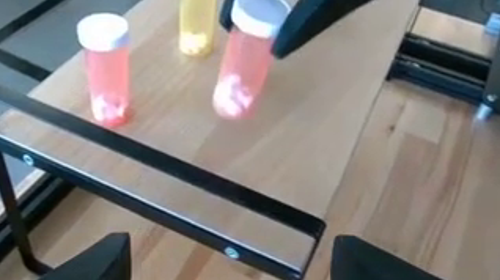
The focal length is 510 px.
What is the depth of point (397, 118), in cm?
54.9
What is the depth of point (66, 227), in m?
0.43
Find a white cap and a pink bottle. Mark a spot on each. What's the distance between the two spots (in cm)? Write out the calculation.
White cap: pixel (102, 27), depth: about 26.8 cm
Pink bottle: pixel (260, 10), depth: about 24.2 cm
Difference in the image plane: about 8.0 cm
Depth difference = 26.8 - 24.2 = 2.6 cm
Total distance = sqrt(difference in the image plane^2 + depth difference^2) = sqrt(8.0^2 + 2.6^2) = 8.4 cm
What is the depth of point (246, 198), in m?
0.23
